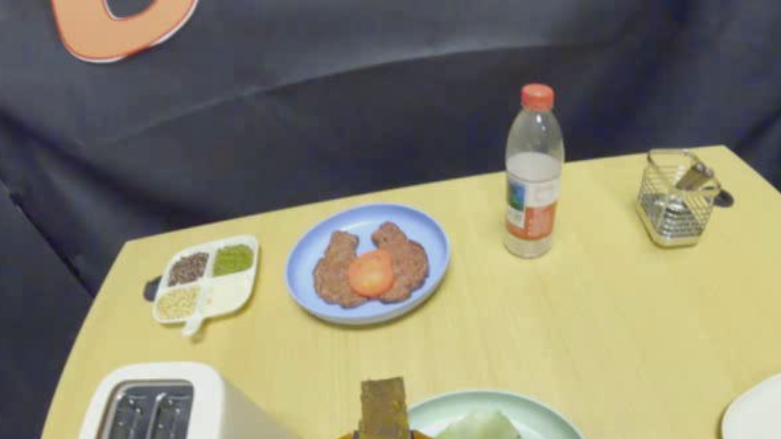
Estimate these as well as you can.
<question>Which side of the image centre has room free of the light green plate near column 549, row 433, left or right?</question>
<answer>Left</answer>
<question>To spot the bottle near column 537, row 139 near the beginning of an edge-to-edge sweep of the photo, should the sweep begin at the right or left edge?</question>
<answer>Right</answer>
